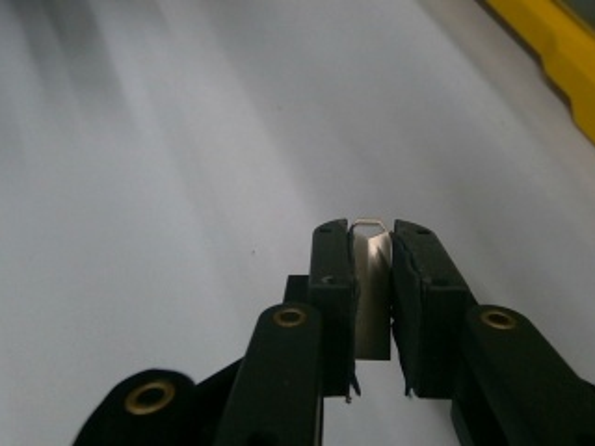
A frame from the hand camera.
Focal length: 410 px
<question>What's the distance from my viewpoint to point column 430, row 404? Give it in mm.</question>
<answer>140</answer>
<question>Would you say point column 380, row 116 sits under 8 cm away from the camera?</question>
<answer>no</answer>
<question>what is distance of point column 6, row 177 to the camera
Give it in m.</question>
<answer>0.204</answer>
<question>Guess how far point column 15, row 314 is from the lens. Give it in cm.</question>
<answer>17.5</answer>
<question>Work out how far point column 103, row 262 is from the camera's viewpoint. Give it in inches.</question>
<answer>7.1</answer>
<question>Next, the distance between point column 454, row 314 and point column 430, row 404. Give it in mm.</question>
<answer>88</answer>
